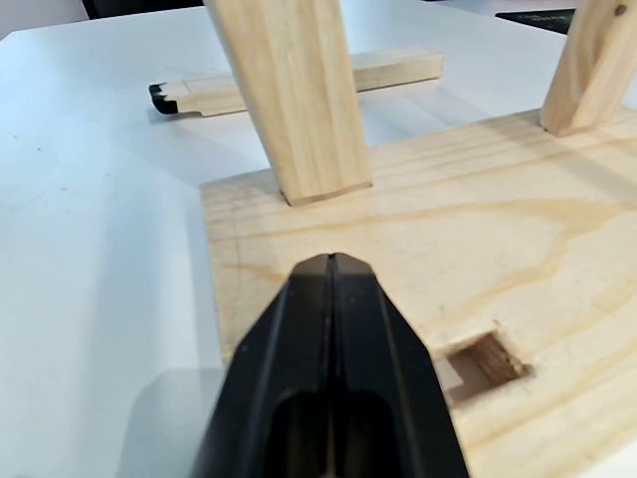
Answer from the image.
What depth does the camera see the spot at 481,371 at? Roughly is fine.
roughly 0.10 m
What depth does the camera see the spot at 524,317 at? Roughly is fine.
roughly 0.09 m
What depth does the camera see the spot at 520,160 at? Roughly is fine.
roughly 0.16 m
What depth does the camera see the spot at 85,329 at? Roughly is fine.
roughly 0.12 m
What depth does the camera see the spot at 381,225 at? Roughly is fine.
roughly 0.12 m
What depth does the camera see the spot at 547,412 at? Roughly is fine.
roughly 0.08 m
